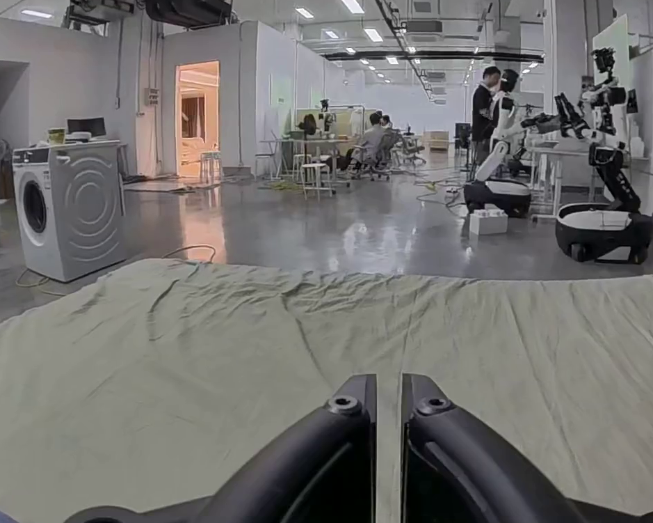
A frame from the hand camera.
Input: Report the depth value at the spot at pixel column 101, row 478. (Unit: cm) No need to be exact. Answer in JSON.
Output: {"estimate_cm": 39}
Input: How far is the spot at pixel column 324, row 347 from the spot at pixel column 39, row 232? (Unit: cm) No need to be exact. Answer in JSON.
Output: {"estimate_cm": 239}
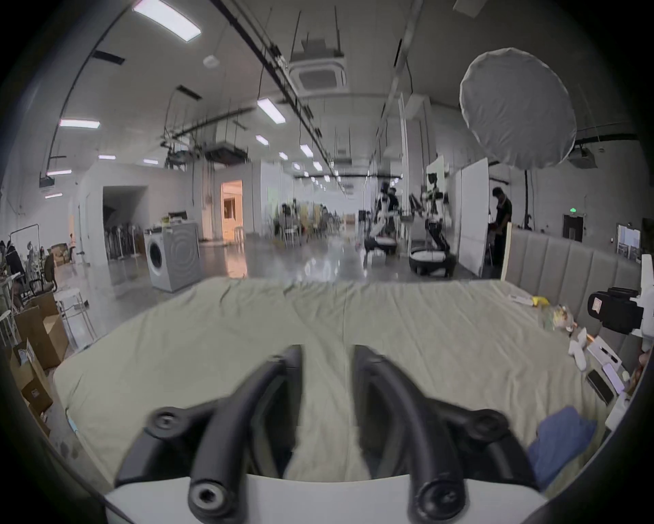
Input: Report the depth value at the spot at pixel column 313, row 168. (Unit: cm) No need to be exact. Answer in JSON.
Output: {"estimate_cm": 731}
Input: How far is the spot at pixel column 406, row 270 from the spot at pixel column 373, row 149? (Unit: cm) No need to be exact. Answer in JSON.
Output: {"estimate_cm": 641}
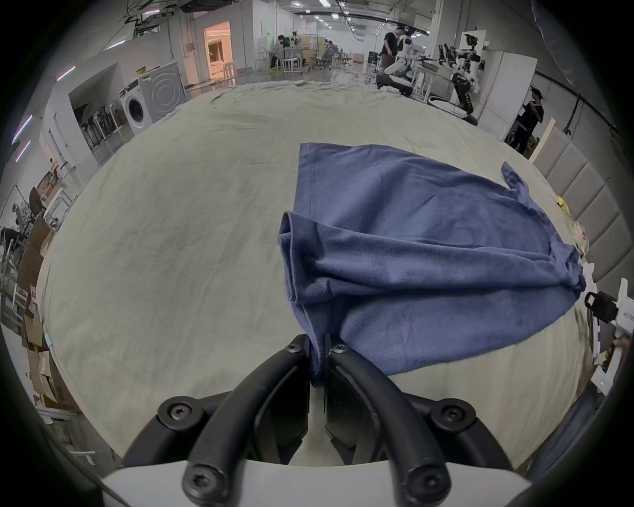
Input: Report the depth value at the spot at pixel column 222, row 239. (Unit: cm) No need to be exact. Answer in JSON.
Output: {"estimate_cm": 16}
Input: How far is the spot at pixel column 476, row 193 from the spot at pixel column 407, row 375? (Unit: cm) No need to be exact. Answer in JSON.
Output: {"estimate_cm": 28}
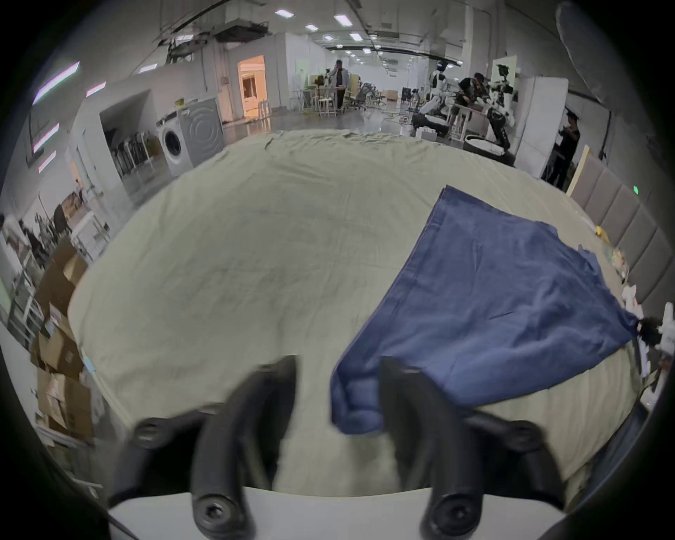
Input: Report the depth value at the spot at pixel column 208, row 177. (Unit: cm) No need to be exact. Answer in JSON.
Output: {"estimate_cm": 50}
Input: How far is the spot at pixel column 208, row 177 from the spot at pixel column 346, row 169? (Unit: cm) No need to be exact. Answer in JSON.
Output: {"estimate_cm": 43}
